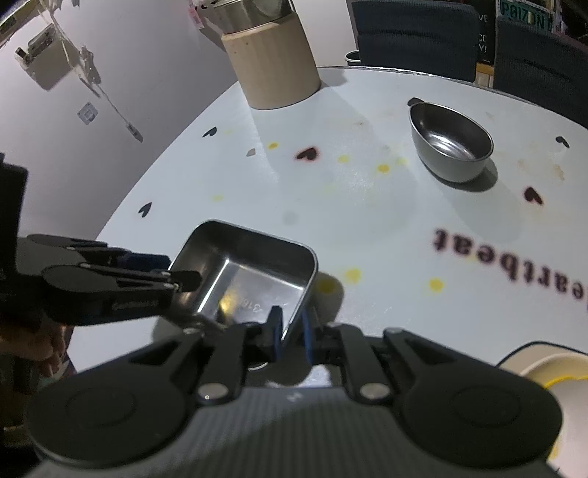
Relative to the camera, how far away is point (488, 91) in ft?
1.043

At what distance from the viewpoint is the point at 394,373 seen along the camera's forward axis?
0.065m

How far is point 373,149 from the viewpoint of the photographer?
1.013 ft

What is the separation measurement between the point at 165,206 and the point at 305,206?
0.698 ft

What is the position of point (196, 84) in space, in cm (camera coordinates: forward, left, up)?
(83.1, 36.5, 61.8)

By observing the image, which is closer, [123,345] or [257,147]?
[123,345]

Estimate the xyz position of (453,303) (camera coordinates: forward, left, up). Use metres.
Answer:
(0.200, -0.132, -0.043)

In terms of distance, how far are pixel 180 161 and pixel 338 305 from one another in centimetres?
35.3

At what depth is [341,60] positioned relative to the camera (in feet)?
5.643

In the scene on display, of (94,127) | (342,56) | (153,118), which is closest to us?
(94,127)

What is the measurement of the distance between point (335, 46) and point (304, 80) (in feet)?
5.871

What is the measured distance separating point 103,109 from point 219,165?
1.981ft

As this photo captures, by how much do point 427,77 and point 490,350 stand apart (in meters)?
0.438

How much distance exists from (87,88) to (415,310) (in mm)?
932

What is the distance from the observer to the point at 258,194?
0.319 meters

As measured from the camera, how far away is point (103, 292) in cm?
11.1

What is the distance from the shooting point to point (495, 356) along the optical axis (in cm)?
16.6

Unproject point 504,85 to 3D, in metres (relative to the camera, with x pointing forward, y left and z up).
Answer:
(0.483, -0.575, 0.457)

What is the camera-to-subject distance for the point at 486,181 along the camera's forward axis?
9.60 inches

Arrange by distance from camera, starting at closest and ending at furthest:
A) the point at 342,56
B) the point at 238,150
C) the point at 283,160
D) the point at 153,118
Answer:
the point at 283,160 → the point at 238,150 → the point at 153,118 → the point at 342,56

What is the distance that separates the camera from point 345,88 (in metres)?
0.399

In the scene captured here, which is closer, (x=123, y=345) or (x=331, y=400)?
(x=331, y=400)

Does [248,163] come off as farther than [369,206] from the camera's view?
Yes
